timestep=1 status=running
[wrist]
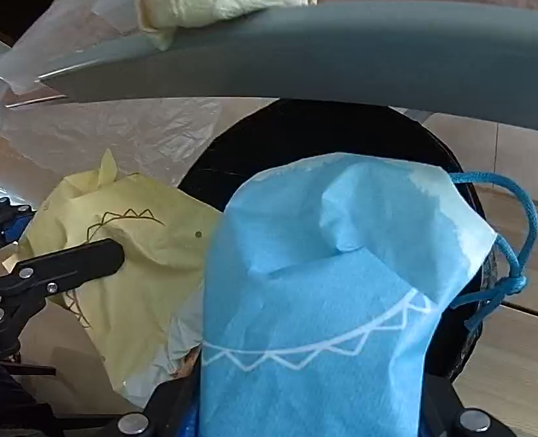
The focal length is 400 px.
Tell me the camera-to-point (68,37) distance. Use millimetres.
247 mm

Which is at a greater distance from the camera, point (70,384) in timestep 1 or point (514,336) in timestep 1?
Point (70,384) in timestep 1

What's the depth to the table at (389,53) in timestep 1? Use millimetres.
95 mm

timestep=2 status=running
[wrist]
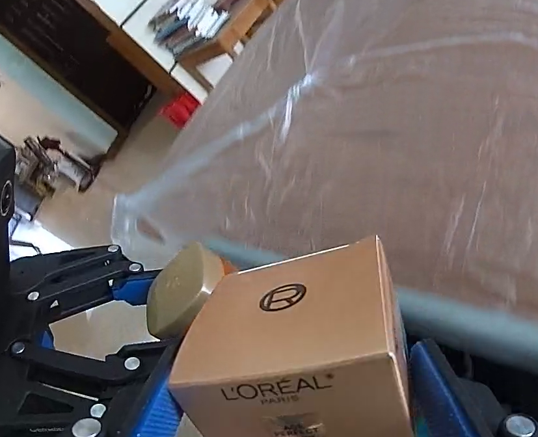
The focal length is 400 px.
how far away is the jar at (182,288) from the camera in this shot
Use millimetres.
176 mm

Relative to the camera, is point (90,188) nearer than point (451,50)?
No

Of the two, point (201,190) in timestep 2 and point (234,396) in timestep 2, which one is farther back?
Point (201,190) in timestep 2

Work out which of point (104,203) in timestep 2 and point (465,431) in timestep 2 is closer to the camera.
Point (465,431) in timestep 2

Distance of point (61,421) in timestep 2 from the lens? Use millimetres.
122 mm

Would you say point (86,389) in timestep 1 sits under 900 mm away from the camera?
No

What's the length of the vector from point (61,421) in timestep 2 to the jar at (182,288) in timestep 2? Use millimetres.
79 mm

